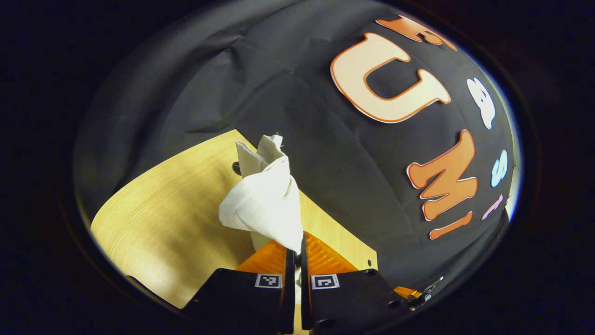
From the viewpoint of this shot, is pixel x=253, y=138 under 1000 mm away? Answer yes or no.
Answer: yes
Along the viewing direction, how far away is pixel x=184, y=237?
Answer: Roughly 20.8 cm.
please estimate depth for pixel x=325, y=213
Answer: Roughly 67.1 cm.
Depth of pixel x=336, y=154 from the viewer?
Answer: It's roughly 49.4 cm from the lens.
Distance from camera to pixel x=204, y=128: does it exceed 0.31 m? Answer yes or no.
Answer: yes
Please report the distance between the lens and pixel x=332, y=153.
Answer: 49.7 cm, roughly.
